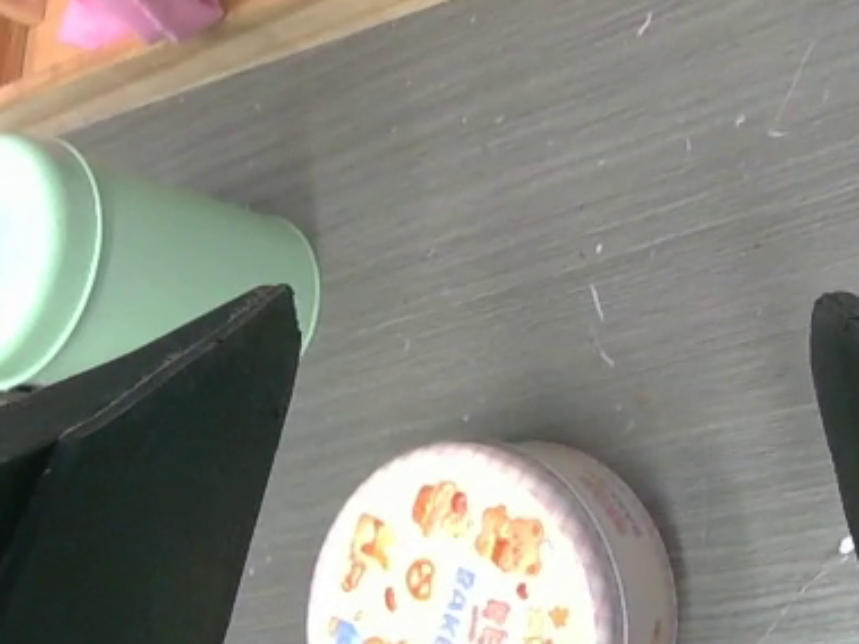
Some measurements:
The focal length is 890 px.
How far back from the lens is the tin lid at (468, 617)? 0.325 meters
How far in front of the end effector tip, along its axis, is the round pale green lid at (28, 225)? 0.137 meters
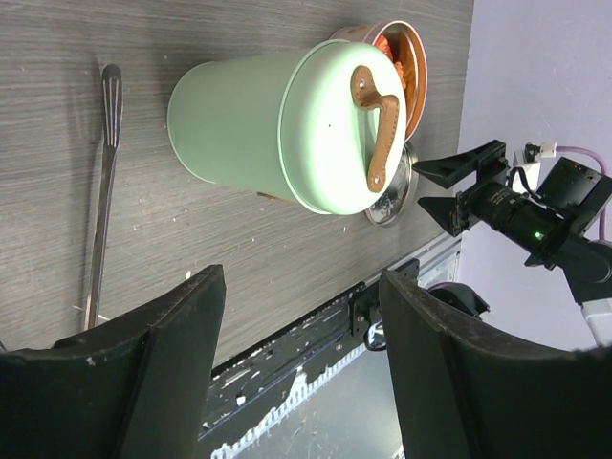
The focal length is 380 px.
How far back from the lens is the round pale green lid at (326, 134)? 0.208 meters
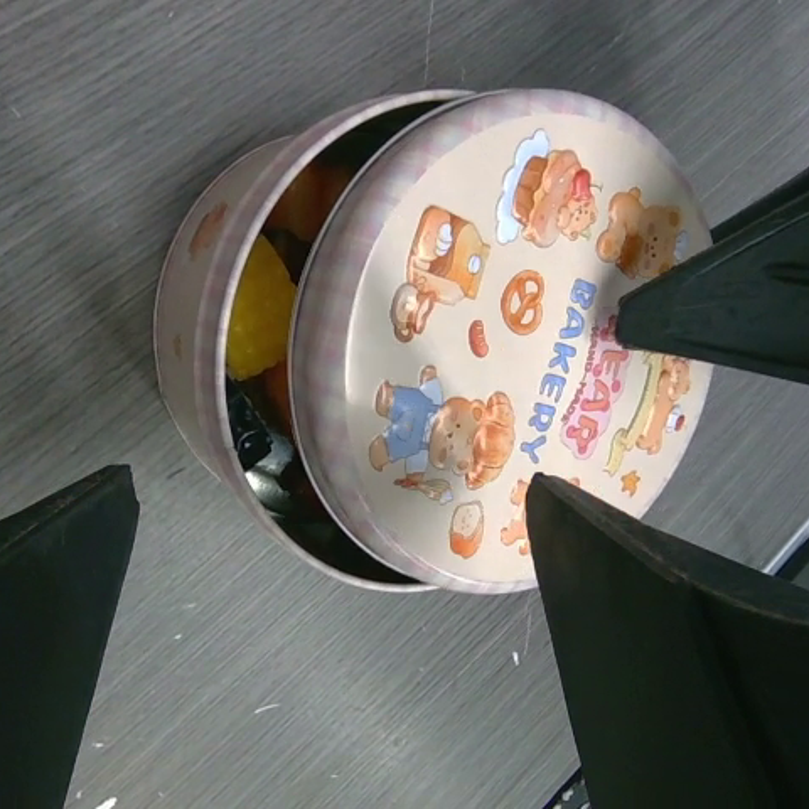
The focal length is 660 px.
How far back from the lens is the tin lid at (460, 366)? 0.158 meters
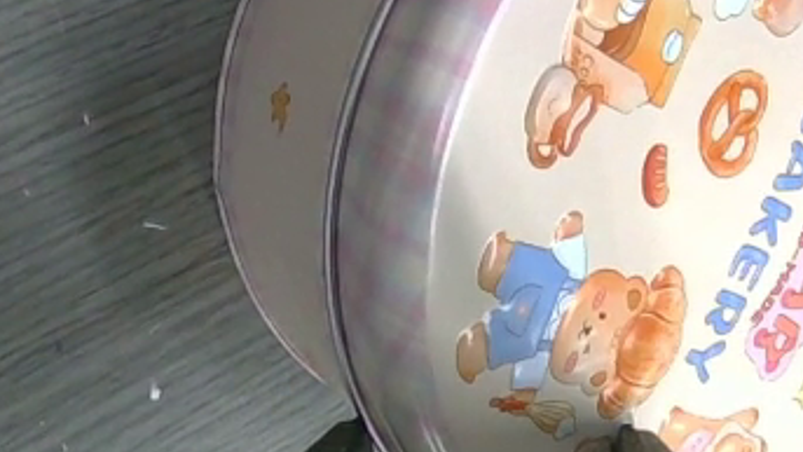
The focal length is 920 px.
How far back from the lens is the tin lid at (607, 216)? 0.128 meters
